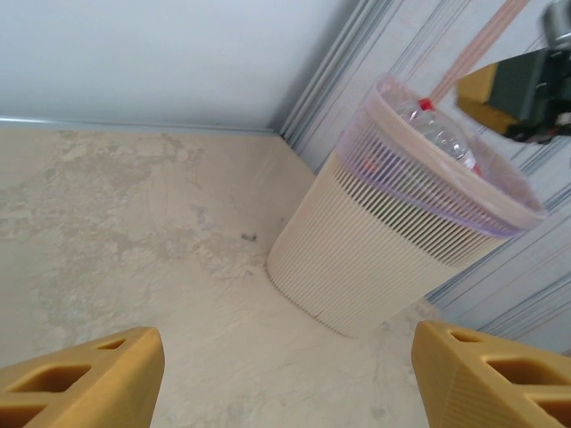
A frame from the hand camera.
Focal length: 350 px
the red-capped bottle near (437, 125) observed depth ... 14.7 inches
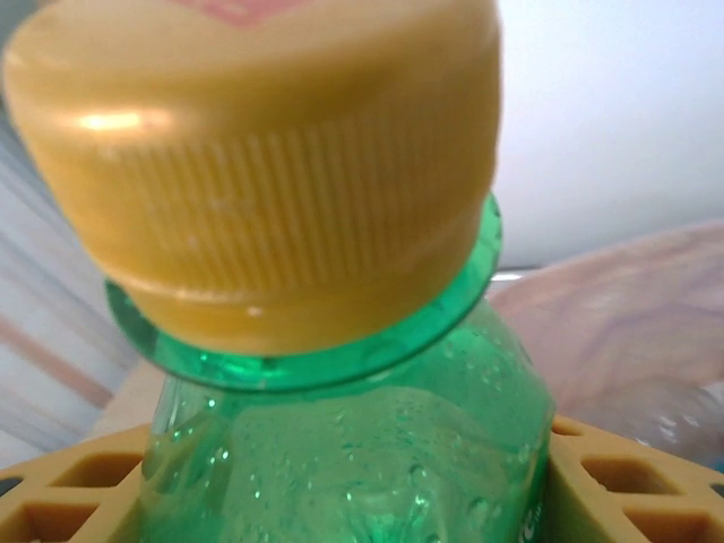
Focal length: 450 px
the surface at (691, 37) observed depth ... 17.2 inches
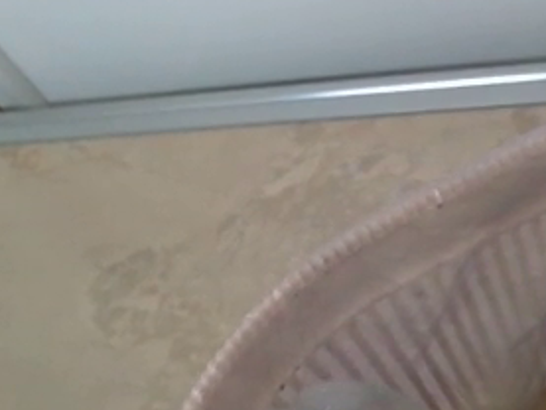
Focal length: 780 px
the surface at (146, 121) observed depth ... 27.6 inches
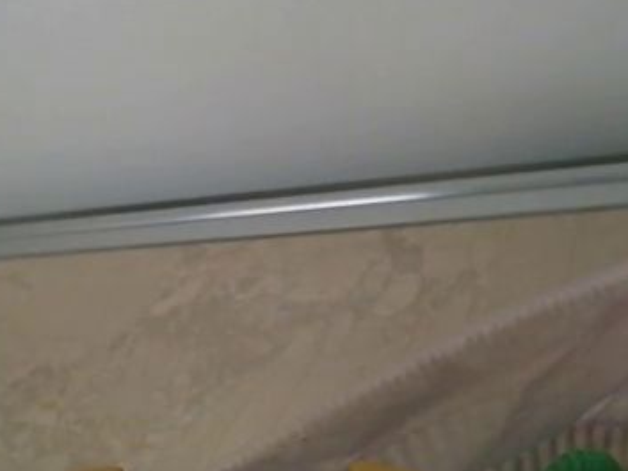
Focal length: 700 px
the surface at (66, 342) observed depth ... 22.3 inches
